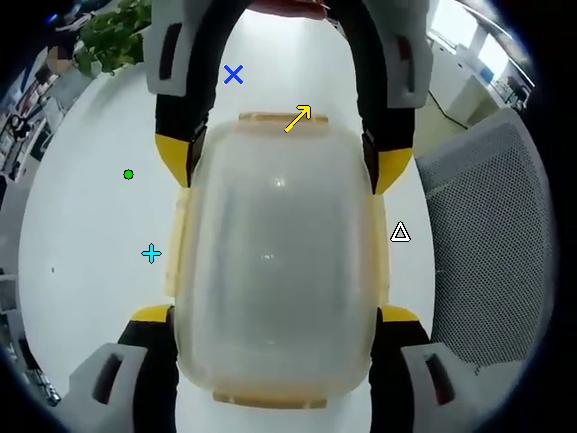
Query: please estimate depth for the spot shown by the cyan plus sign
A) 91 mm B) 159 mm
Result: B) 159 mm
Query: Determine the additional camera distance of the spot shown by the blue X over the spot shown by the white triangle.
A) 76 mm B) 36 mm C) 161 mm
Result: A) 76 mm
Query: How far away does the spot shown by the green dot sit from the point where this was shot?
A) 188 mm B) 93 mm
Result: A) 188 mm
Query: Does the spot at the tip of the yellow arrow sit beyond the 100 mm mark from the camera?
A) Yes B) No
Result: A) Yes
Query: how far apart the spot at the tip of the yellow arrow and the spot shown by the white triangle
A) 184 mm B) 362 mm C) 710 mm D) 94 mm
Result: A) 184 mm
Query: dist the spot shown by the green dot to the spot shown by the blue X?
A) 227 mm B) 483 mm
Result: A) 227 mm
